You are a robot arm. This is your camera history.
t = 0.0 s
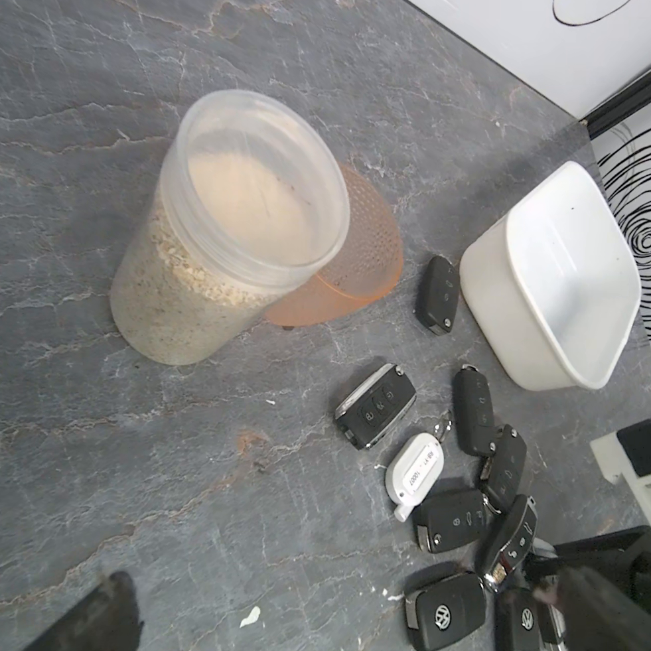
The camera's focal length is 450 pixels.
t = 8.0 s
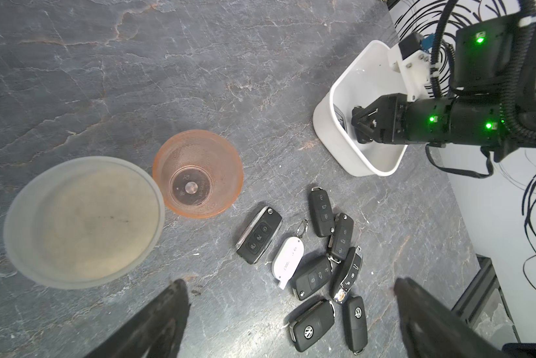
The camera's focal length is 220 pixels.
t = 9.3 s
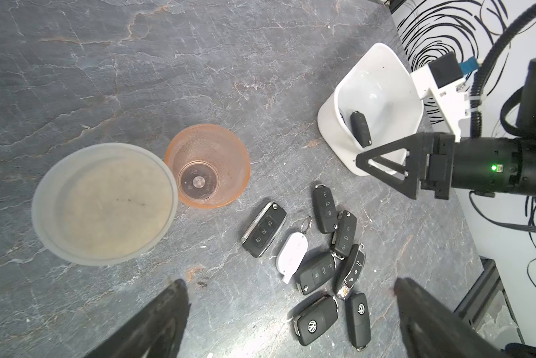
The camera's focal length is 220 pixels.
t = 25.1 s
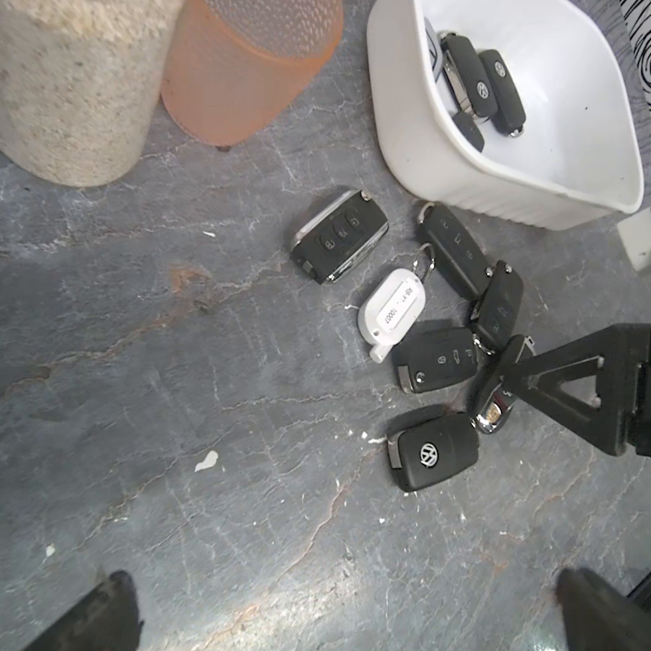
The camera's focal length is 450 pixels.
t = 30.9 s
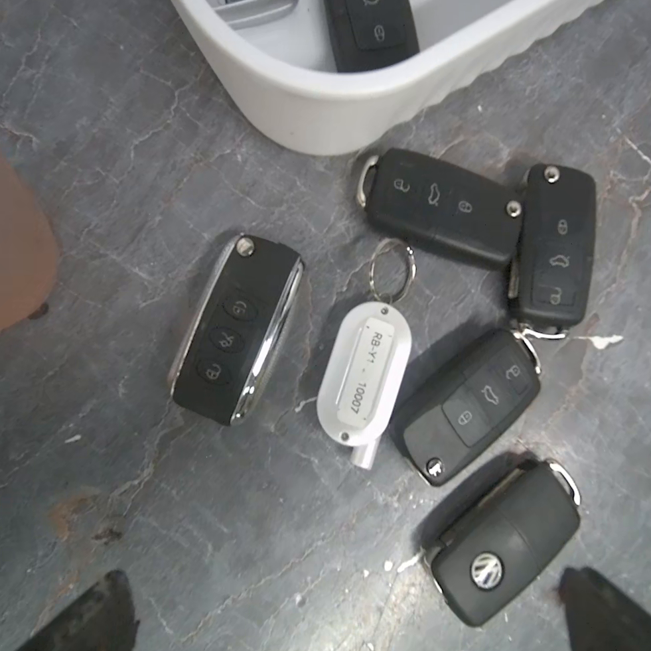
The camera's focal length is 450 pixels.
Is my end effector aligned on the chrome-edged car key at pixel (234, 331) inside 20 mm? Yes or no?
No
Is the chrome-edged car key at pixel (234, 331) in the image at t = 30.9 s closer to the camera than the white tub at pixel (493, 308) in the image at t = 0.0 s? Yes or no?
Yes
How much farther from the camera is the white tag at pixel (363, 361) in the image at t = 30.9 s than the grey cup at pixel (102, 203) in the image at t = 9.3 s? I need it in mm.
53 mm
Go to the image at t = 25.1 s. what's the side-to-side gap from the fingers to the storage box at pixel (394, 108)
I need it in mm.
29 mm right
